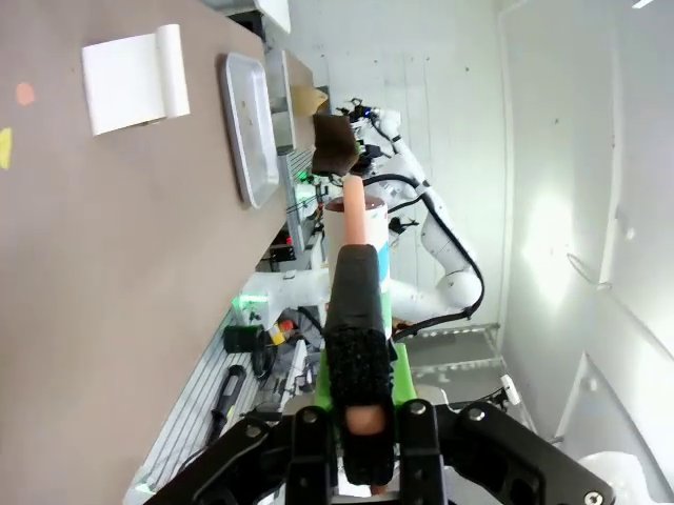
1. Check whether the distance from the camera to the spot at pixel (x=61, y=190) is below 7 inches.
no
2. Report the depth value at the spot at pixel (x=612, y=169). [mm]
1945
